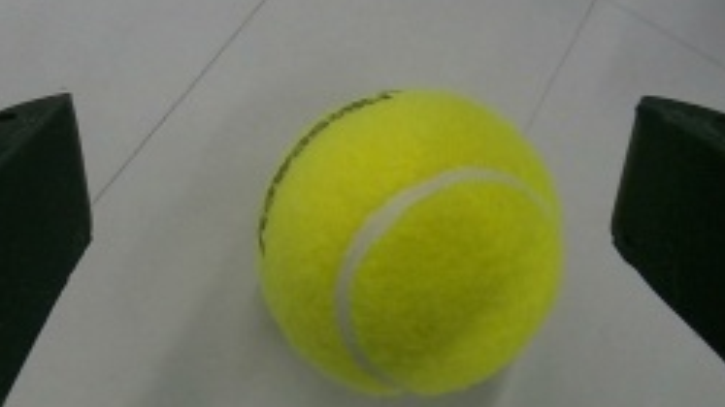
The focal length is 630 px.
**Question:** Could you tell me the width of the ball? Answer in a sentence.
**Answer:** The width of the ball is 2.4 in.

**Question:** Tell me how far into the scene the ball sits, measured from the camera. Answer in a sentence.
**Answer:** The distance between the camera and the ball comes out to 4.5 in.

